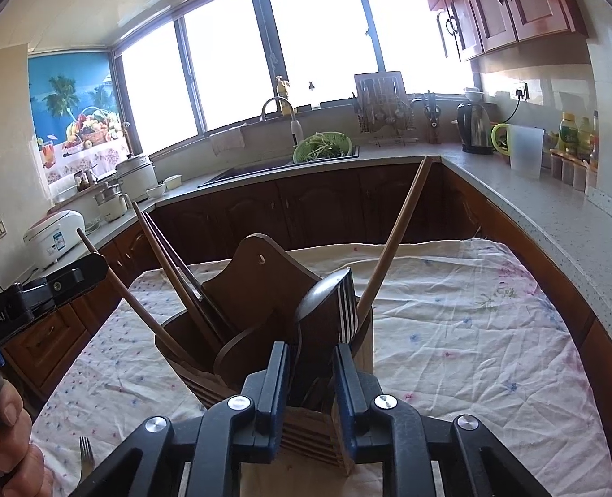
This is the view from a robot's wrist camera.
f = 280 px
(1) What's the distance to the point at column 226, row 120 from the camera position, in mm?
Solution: Roughly 1828 mm.
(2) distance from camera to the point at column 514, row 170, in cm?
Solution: Roughly 66.7 cm from the viewpoint.
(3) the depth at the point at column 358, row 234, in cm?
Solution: It's 124.0 cm away.
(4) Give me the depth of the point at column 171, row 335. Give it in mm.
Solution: 188 mm or so.
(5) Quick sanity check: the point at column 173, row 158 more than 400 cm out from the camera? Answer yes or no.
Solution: No.
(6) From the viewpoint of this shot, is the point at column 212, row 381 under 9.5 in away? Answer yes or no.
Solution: Yes.
